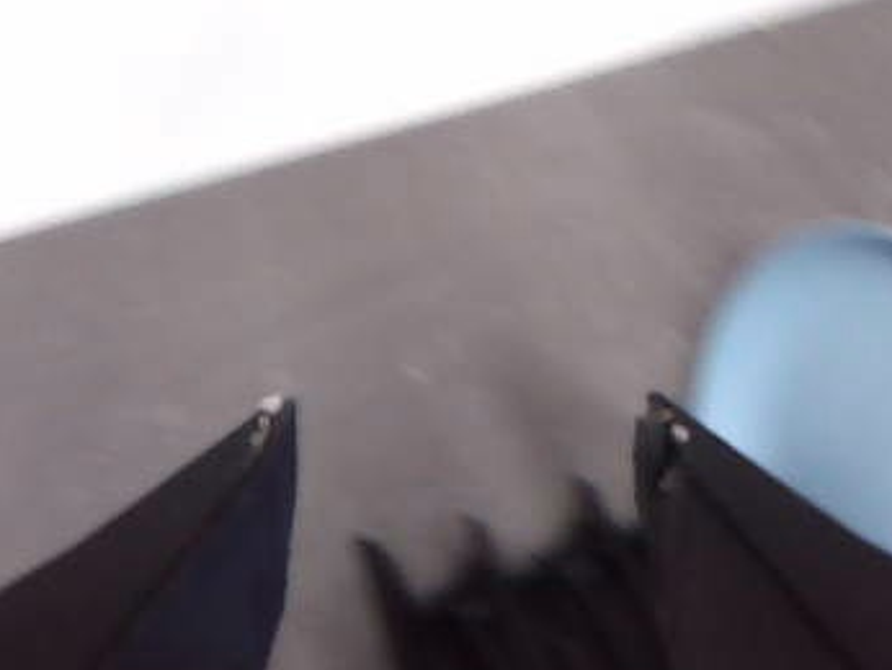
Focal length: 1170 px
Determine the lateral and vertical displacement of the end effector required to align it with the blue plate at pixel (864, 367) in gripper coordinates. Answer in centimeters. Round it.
right by 18, down by 18

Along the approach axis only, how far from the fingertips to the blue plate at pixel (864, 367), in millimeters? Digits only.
354

